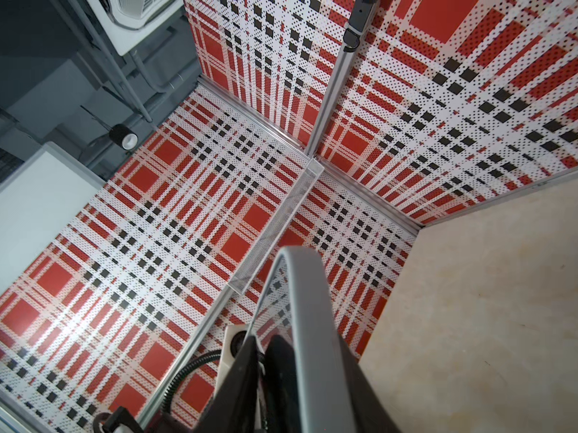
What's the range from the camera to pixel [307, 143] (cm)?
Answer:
79.8 cm
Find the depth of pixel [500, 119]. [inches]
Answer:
18.2 in
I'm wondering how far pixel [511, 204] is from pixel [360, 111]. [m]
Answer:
0.379 m
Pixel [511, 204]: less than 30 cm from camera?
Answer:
no
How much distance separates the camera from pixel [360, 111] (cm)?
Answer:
61.9 cm
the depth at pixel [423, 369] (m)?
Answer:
0.469 m
